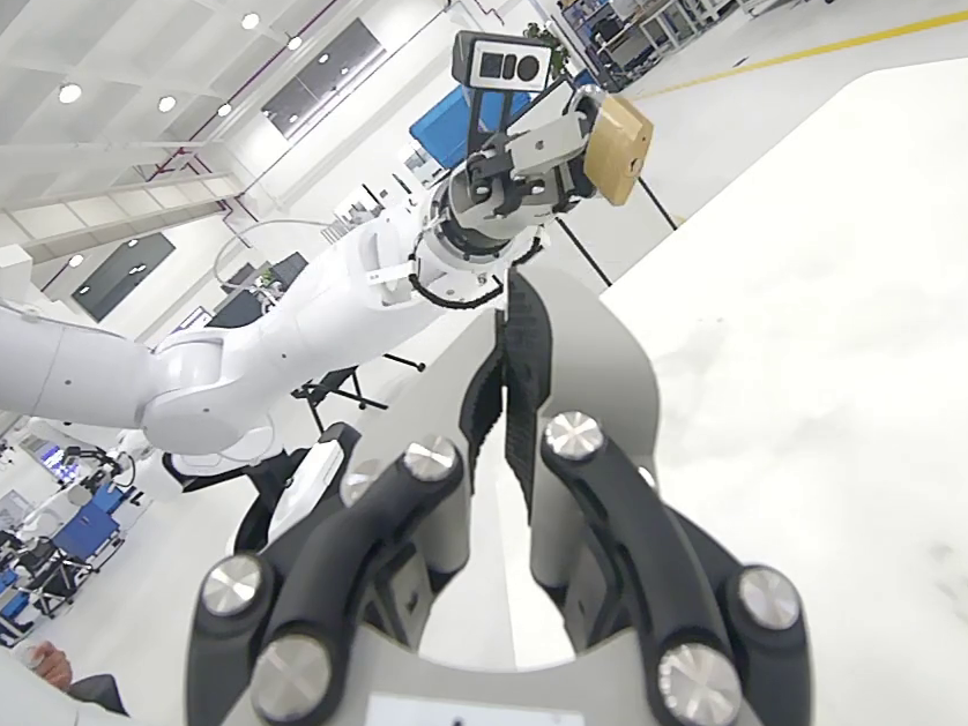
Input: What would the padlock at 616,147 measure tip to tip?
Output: 1.8 inches.
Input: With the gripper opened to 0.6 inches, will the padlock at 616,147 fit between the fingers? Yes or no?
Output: No.
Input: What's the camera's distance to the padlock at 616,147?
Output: 10.9 inches.
